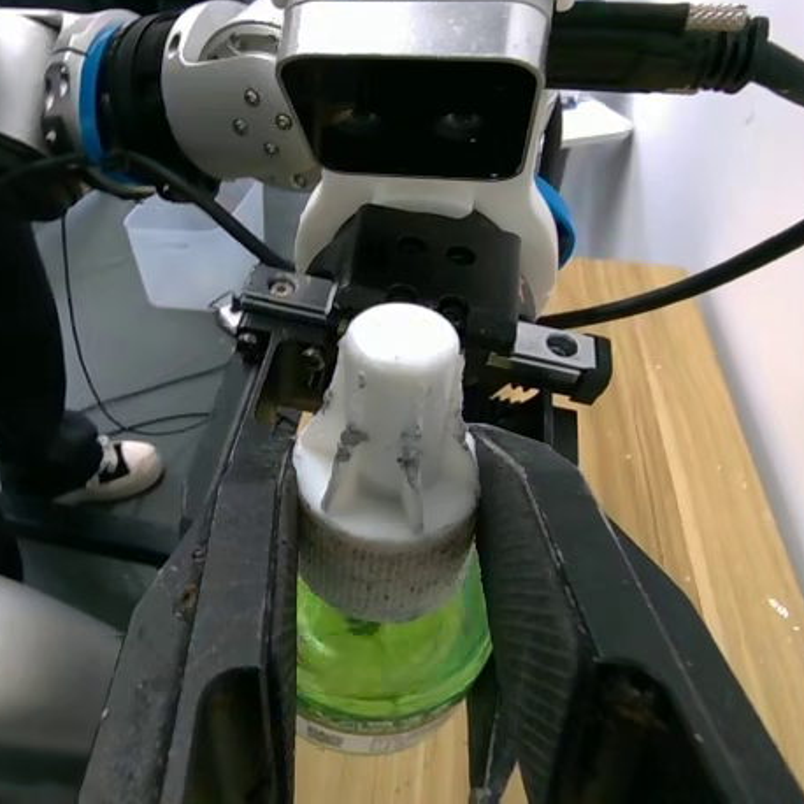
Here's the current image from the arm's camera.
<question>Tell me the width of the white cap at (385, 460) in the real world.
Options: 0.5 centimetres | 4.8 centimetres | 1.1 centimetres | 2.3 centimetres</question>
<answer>2.3 centimetres</answer>
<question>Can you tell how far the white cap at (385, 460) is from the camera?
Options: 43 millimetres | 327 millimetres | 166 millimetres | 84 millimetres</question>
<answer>84 millimetres</answer>
